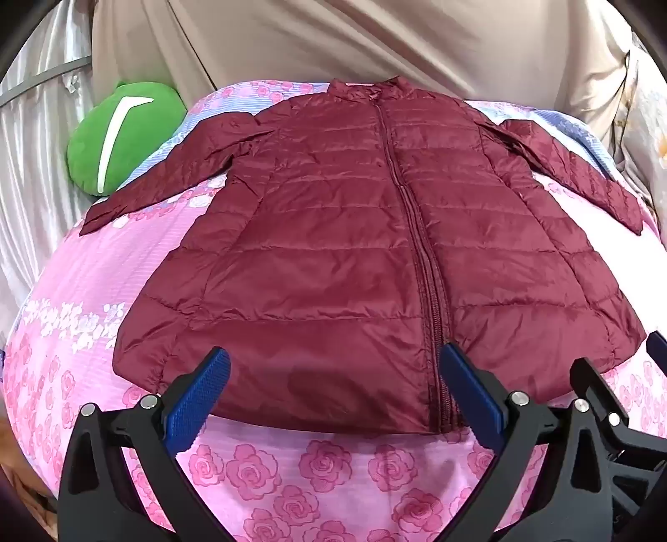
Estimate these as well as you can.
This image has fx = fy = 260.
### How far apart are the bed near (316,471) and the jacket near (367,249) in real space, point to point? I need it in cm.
17 cm

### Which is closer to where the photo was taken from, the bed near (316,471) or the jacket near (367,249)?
the bed

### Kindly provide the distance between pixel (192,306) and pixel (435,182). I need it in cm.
30 cm

